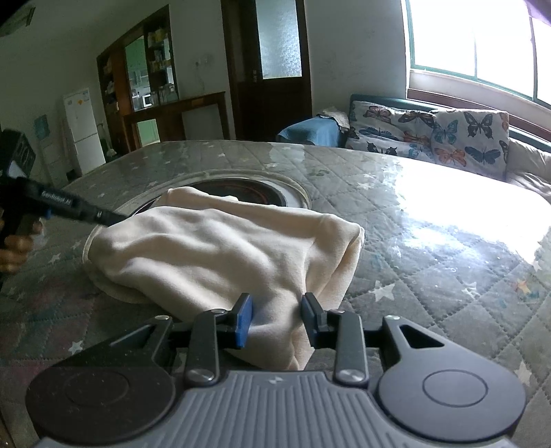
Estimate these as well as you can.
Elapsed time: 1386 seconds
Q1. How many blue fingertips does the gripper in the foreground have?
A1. Two

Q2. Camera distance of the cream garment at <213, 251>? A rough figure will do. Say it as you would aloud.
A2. eighteen centimetres

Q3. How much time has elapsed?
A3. 1386 seconds

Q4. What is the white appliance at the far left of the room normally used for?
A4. Keeping food cold

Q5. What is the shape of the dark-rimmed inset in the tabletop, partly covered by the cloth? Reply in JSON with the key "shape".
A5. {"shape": "round"}

